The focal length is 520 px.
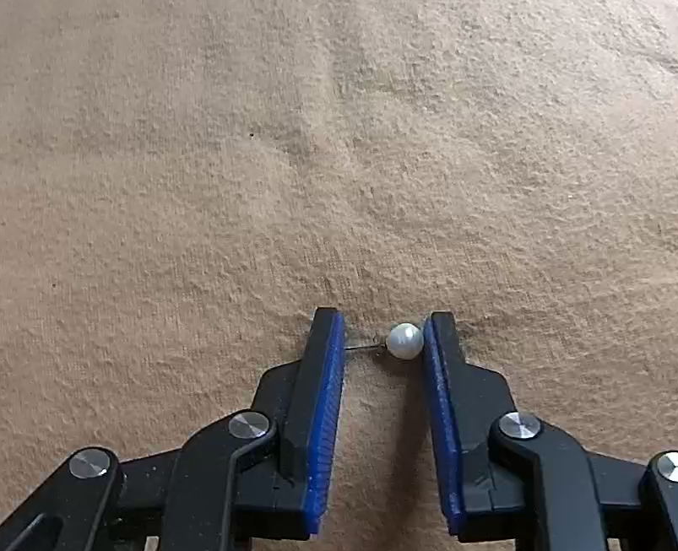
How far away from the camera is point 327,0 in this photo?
0.545 ft

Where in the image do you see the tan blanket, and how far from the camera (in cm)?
(291, 83), 15.3 cm

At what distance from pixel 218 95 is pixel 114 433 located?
10.2cm

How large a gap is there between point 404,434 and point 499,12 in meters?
0.15

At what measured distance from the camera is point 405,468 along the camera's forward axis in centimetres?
11.7

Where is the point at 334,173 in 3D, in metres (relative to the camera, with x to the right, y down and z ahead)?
(-0.001, -0.028, 0.142)

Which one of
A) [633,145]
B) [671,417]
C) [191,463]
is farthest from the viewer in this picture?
[633,145]

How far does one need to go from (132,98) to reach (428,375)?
0.12 m

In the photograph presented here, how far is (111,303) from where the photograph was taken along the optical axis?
12.8cm

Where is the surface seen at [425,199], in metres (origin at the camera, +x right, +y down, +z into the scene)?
(0.024, -0.021, 0.140)

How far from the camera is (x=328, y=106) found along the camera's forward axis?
0.492 ft

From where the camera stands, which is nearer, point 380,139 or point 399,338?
point 399,338

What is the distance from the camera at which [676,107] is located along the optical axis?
0.15 m

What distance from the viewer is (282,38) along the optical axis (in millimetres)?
159

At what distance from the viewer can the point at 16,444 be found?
0.12 metres

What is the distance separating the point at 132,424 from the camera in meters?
0.12

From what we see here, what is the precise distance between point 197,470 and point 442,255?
0.09m

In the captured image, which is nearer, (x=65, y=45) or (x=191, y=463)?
(x=191, y=463)
